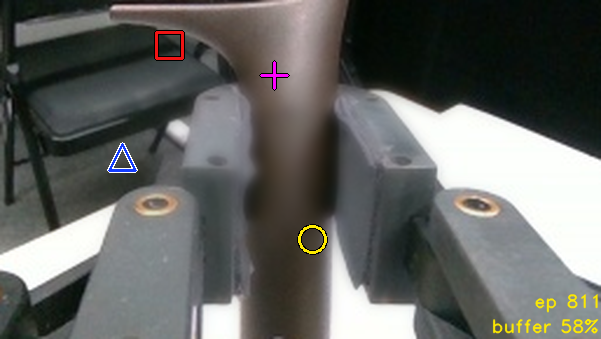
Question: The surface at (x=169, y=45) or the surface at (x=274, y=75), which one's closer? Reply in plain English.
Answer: The surface at (x=274, y=75) is in front.

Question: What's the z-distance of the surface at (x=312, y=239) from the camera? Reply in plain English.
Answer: It's about 105 mm away.

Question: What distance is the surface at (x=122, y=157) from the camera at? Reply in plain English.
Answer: I'd estimate 1492 mm.

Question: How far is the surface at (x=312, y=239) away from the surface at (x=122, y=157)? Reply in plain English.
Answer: roughly 1490 mm

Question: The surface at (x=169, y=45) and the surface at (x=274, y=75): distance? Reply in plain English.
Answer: Estimated: 1128 mm.

